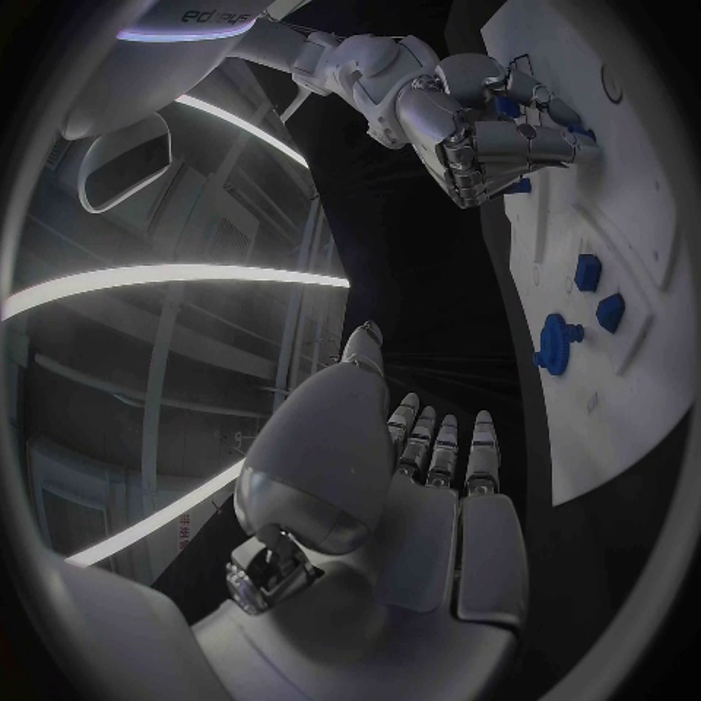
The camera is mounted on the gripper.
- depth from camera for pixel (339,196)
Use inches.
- about 54.6 inches
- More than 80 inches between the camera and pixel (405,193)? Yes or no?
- no
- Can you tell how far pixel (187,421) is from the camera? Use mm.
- about 1827 millimetres
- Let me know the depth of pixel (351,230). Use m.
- about 1.541 metres
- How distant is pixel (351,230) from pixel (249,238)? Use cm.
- about 152.5 centimetres
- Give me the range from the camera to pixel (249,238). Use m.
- about 2.195 metres
